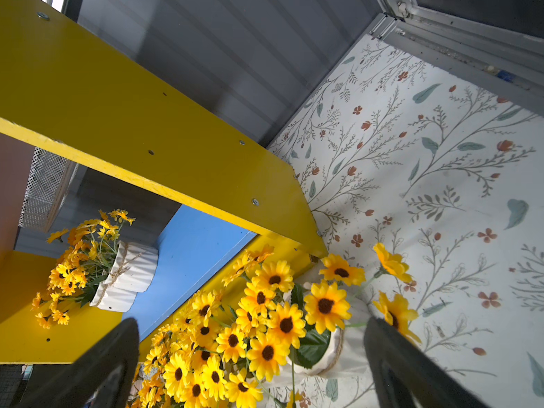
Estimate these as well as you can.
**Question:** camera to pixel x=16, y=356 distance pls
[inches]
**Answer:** roughly 16.0in

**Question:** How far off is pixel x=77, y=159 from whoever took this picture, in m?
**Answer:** roughly 0.170m

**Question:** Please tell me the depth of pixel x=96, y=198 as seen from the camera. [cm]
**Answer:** roughly 63.2cm

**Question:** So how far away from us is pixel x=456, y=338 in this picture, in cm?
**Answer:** roughly 23.0cm

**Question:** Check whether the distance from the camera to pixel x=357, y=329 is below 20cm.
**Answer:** no

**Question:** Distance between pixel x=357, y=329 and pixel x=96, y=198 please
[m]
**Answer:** roughly 0.714m

